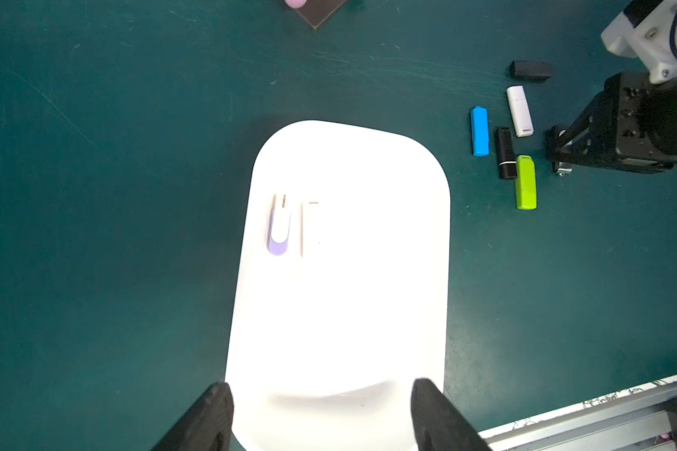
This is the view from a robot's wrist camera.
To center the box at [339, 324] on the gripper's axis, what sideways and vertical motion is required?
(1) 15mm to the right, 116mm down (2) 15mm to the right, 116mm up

1

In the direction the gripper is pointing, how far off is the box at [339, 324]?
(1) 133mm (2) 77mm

1

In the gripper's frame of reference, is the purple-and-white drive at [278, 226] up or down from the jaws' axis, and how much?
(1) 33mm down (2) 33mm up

1

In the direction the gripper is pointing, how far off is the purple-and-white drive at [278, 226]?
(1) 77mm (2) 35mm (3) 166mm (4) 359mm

3

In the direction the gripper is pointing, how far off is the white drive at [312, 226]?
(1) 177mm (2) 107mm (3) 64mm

1

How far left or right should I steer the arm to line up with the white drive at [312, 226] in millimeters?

11mm to the left

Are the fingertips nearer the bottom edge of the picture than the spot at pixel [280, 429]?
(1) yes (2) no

2

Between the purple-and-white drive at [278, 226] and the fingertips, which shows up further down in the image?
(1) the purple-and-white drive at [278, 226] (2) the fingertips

2

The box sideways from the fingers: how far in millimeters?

15mm to the right

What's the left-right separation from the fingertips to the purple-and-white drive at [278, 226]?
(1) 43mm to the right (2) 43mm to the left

2

